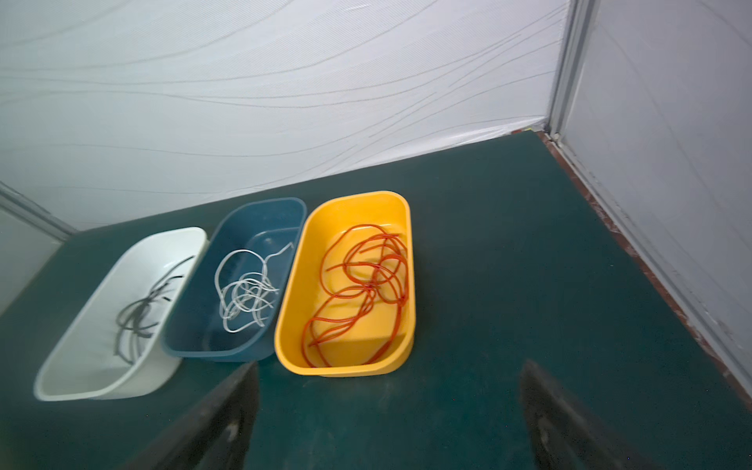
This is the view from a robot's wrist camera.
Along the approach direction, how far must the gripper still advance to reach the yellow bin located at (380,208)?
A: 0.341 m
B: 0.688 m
A
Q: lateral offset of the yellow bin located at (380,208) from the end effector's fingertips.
0.009 m to the left
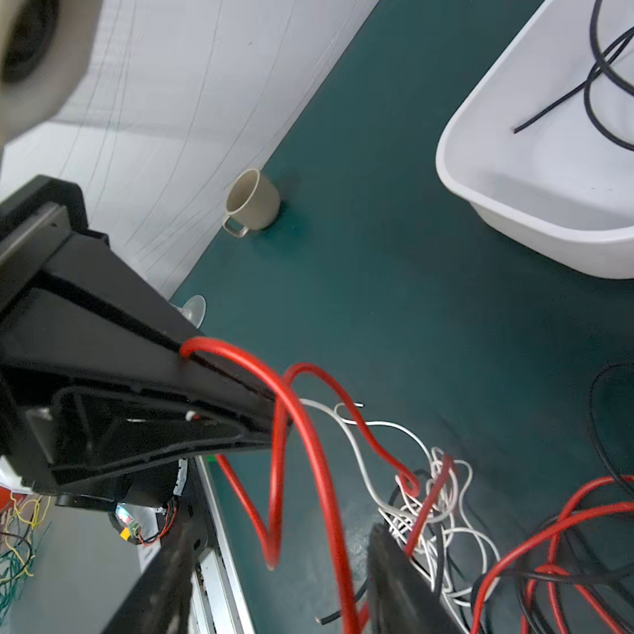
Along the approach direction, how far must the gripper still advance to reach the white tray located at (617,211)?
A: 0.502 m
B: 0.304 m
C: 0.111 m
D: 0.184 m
D
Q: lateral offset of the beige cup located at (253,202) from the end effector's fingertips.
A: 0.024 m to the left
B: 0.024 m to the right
A
